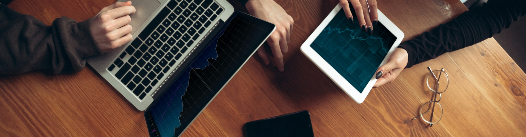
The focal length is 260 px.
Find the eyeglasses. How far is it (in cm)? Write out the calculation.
Location: (433, 100)
Edge pixels: (428, 125), (442, 68)
Apparent span = √((442 − 428)² + (125 − 68)²) = 59 px
True span ≈ 14.4 cm
Depth = focal length × true span / apparent span = 260 × 14.4 / 59 = 63.5 cm
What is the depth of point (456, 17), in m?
0.651
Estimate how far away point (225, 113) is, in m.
0.621
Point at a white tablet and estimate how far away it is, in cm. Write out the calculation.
Location: (351, 51)
Edge pixels: (301, 49), (392, 51)
Apparent span = √((392 − 301)² + (51 − 49)²) = 91 px
True span ≈ 20.3 cm
Depth = focal length × true span / apparent span = 260 × 20.3 / 91 = 58.0 cm
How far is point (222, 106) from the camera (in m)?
0.621
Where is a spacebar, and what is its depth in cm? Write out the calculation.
Location: (154, 23)
Edge pixels: (140, 38), (168, 8)
Apparent span = √((168 − 140)² + (38 − 8)²) = 41 px
True span ≈ 8.9 cm
Depth = focal length × true span / apparent span = 260 × 8.9 / 41 = 56.4 cm
